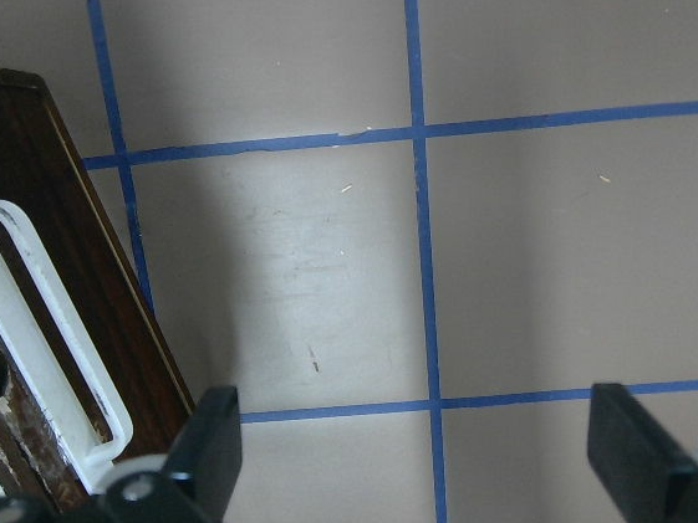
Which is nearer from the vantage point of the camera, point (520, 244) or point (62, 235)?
point (62, 235)

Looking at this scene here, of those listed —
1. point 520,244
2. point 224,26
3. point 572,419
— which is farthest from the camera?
point 572,419

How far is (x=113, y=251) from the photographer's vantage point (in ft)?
1.532

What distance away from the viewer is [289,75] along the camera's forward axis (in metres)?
0.444

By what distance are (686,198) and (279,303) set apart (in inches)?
13.38

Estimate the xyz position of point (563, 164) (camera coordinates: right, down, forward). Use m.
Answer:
(0.168, -0.076, 0.451)

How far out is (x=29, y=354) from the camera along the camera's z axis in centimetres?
32.9

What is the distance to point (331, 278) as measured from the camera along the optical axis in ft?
1.584

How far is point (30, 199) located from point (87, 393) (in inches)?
5.32

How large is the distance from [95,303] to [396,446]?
27.8 centimetres

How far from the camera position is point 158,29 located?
44.1cm

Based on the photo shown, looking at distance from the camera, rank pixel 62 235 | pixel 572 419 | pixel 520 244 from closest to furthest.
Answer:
1. pixel 62 235
2. pixel 520 244
3. pixel 572 419

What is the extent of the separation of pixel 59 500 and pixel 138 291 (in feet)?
0.622

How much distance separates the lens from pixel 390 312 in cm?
48.8

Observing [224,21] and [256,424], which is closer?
[224,21]

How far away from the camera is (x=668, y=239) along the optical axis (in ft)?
1.511

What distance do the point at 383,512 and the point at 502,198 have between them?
1.003 feet

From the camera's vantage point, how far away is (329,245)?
476 millimetres

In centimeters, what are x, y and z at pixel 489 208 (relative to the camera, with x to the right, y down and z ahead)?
(11.3, -4.3, 46.2)

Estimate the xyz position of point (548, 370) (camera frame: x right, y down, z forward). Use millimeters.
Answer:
(171, 94, 494)

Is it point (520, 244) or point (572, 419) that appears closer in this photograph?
point (520, 244)

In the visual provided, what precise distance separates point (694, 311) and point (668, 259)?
53mm

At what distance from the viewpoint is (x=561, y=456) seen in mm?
514
